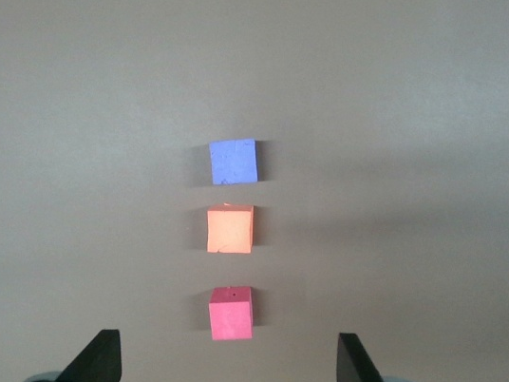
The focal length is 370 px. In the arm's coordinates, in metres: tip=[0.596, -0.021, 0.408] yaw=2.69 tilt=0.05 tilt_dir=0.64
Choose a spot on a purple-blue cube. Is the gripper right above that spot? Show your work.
Purple-blue cube: at (234, 156)
Spot straight below the gripper: (251, 224)
Gap right in the image ≈ -0.021 m
Gap up in the image ≈ 0.096 m
Image right, in the arm's axes = (cos(yaw), sin(yaw)) = (cos(2.69), sin(2.69)) = (-0.900, 0.436)
Image up, in the arm's axes = (-sin(yaw), cos(yaw)) = (-0.436, -0.900)
Move = gap right · image right + gap up · image up = -0.021 · (-0.900, 0.436) + 0.096 · (-0.436, -0.900) = (-0.023, -0.096) m
Goal = tip + move = (0.596, -0.021) + (-0.023, -0.096) = (0.573, -0.117) m
Length of the move = √((-0.023)² + (-0.096)²) = 0.099 m
Lined up (within 0.02 m)? 0.099 ≥ 0.02, so no
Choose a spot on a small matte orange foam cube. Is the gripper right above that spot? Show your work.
Small matte orange foam cube: at (229, 220)
Spot straight below the gripper: (251, 224)
Gap right in the image ≈ -0.031 m
Gap up in the image ≈ 0.007 m
Image right, in the arm's axes = (cos(yaw), sin(yaw)) = (cos(2.69), sin(2.69)) = (-0.900, 0.436)
Image up, in the arm's axes = (-sin(yaw), cos(yaw)) = (-0.436, -0.900)
Move = gap right · image right + gap up · image up = -0.031 · (-0.900, 0.436) + 0.007 · (-0.436, -0.900) = (0.025, -0.020) m
Goal = tip + move = (0.596, -0.021) + (0.025, -0.020) = (0.621, -0.041) m
Length of the move = √(0.025² + (-0.020)²) = 0.032 m
Lined up (within 0.02 m)? 0.032 ≥ 0.02, so no
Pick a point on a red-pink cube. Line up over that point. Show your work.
Red-pink cube: at (229, 301)
Spot straight below the gripper: (251, 224)
Gap right in the image ≈ -0.035 m
Gap up in the image ≈ -0.114 m
Image right, in the arm's axes = (cos(yaw), sin(yaw)) = (cos(2.69), sin(2.69)) = (-0.900, 0.436)
Image up, in the arm's axes = (-sin(yaw), cos(yaw)) = (-0.436, -0.900)
Move = gap right · image right + gap up · image up = -0.035 · (-0.900, 0.436) + (-0.114) · (-0.436, -0.900) = (0.081, 0.087) m
Goal = tip + move = (0.596, -0.021) + (0.081, 0.087) = (0.677, 0.066) m
Length of the move = √(0.081² + 0.087²) = 0.119 m
Already lined up (within 0.02 m)? 0.119 ≥ 0.02, so no
